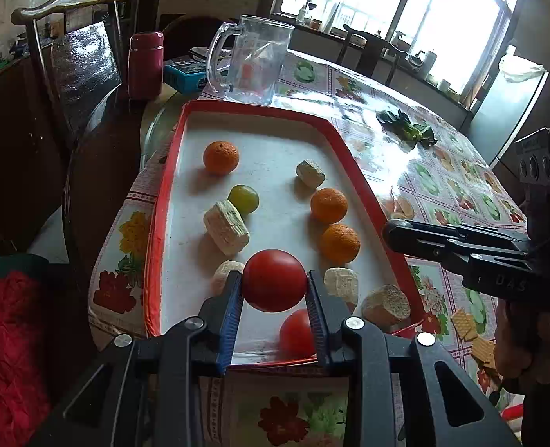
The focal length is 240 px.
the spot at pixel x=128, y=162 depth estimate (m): 0.265
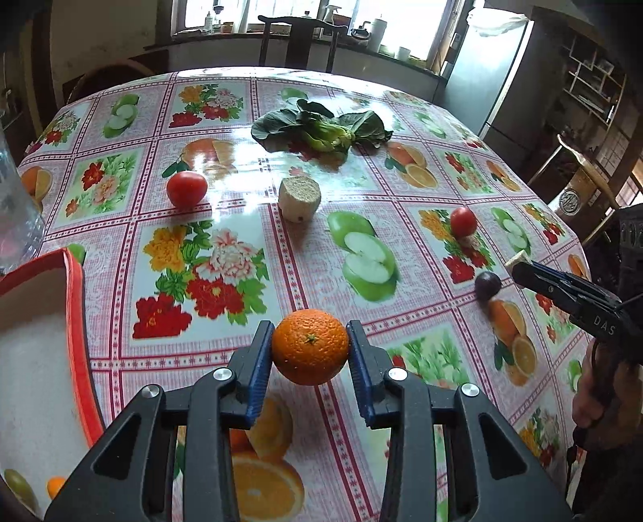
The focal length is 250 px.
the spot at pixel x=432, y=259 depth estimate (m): 0.204
